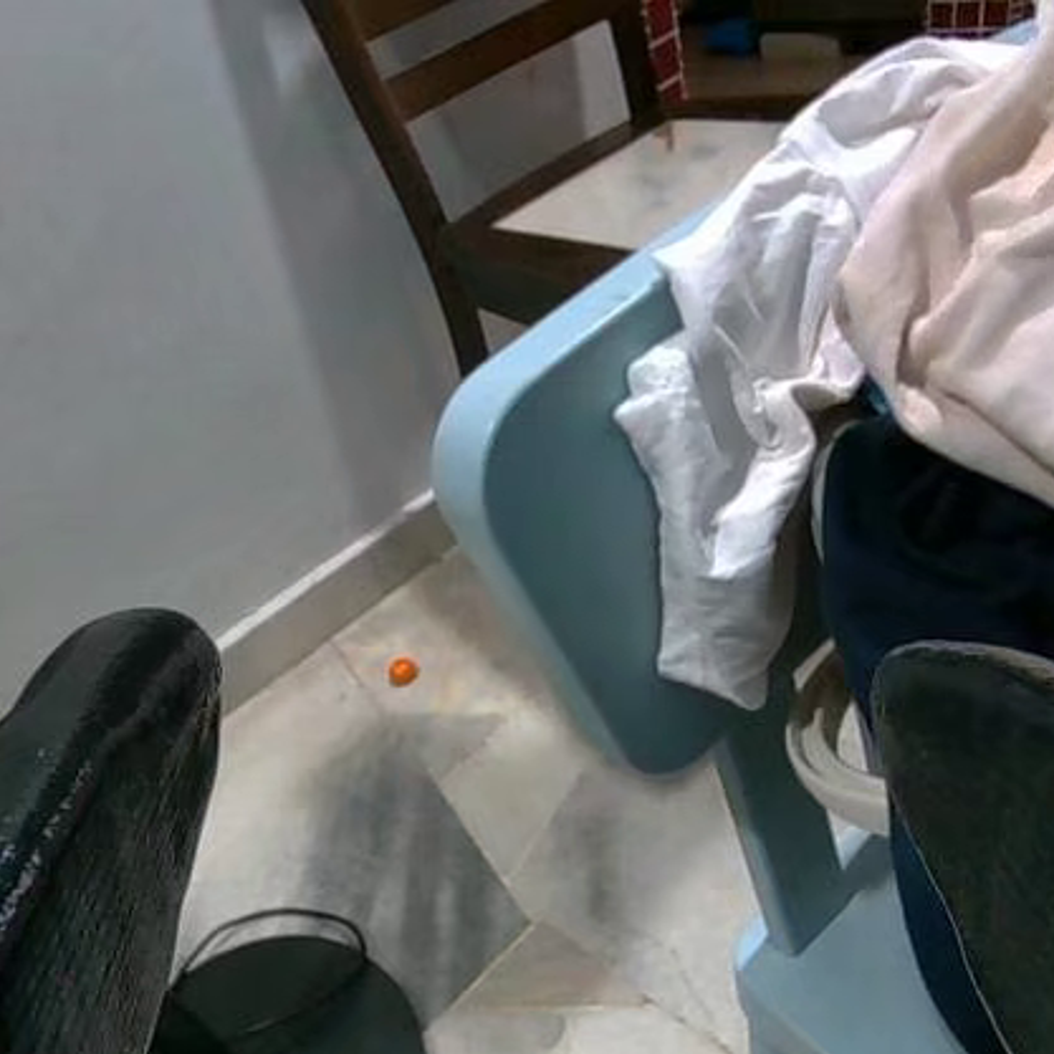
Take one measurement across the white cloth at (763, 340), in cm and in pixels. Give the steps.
True size: about 20.1 cm
Edges: (662, 598), (874, 60)
Size in the image = sqrt((874 - 662)^2 + (598 - 60)^2) = 578 px
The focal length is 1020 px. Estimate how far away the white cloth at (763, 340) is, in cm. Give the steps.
Depth = focal length * true size / size in the image = 1020 * 20.1 / 578 = 35.5 cm
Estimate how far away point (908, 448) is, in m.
0.272
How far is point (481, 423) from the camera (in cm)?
32.3
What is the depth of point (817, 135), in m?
0.342
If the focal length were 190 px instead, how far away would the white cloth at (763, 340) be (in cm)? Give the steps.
Depth = focal length * true size / size in the image = 190 * 20.1 / 578 = 6.6 cm
